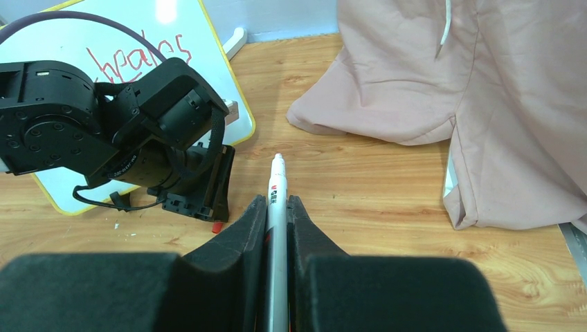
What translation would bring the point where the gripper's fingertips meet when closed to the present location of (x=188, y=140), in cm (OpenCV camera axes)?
(-8.9, -4.2, 12.8)

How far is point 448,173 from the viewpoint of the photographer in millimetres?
395

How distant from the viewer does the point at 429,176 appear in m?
0.42

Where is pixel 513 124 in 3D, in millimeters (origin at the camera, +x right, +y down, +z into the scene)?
(263, -48, 348)

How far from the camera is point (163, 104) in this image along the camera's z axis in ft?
0.83

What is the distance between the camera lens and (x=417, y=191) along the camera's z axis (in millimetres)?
411

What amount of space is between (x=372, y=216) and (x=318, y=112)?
19.2 cm

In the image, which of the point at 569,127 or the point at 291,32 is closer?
the point at 569,127

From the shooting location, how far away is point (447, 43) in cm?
37.5

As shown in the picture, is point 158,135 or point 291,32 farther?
point 291,32

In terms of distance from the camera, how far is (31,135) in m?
0.20

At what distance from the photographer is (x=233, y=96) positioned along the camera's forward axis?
477 millimetres

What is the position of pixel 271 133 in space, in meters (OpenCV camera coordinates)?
(-0.035, -0.054, 0.530)

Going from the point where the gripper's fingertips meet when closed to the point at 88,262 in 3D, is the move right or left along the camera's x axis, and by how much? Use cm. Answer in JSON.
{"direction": "left", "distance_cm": 1.7}

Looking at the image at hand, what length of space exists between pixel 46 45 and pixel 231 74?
26.0cm

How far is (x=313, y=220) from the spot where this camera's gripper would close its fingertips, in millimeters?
278

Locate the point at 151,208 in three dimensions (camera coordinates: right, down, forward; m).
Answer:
(-0.229, 0.073, 0.487)

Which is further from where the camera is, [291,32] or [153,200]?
[291,32]

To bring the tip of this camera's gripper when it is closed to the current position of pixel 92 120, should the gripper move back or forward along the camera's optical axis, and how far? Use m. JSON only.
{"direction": "forward", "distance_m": 0.072}

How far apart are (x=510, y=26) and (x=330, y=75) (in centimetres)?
28.1

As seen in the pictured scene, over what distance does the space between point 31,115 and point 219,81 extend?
293 millimetres

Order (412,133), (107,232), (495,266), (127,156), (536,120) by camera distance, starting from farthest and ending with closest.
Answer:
1. (107,232)
2. (412,133)
3. (495,266)
4. (536,120)
5. (127,156)

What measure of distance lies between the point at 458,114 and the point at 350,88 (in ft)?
0.57

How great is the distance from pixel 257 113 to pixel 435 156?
0.32m

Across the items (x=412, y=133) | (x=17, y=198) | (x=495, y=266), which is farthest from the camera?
(x=17, y=198)

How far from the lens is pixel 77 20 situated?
0.42 meters

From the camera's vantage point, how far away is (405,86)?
437 millimetres
